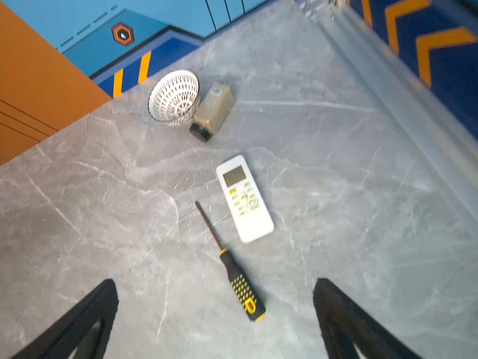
In a sideways sweep starting at the far left edge of the camera view, does the gripper line up with the white remote control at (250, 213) before or after its current spot?
Answer:
after
In the camera's view, which direction should the gripper travel to get farther from the white remote control, left or right?
Answer:
left
